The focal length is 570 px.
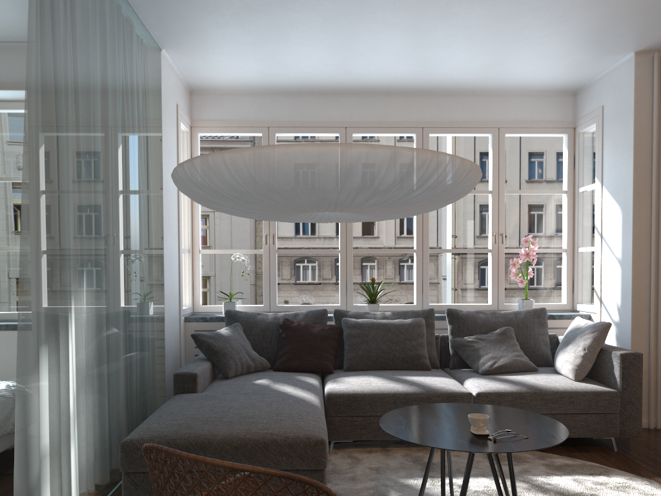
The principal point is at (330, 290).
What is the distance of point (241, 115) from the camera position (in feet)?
16.7

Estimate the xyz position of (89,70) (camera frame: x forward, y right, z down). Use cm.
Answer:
(279, -118, -108)

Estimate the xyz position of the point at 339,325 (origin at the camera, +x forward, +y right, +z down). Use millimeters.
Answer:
(4546, 69, 272)

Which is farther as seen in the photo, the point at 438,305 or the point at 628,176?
the point at 438,305

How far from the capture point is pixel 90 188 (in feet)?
9.18

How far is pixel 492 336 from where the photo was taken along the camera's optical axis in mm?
4398

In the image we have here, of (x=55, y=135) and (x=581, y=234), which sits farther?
(x=581, y=234)

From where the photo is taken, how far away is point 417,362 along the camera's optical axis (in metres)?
4.28

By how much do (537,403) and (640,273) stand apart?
1.42m

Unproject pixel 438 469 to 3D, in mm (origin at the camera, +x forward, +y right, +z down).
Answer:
(3369, 638, 1055)

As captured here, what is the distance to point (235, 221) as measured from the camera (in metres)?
61.9

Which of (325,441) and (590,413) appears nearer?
(325,441)

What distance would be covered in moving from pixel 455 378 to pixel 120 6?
3248mm

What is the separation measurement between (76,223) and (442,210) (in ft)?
185

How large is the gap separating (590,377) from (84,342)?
3344 mm

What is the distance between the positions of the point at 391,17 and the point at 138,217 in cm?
203

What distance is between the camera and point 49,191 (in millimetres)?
2363

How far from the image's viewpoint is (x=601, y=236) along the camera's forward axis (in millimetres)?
4699

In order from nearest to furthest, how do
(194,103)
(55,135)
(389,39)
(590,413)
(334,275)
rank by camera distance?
(55,135)
(590,413)
(389,39)
(194,103)
(334,275)

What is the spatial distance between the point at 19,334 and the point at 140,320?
1.47 metres

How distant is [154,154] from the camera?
3.93m

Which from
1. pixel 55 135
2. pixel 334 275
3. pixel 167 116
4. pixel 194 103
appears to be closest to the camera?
pixel 55 135

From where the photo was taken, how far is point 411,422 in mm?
2674
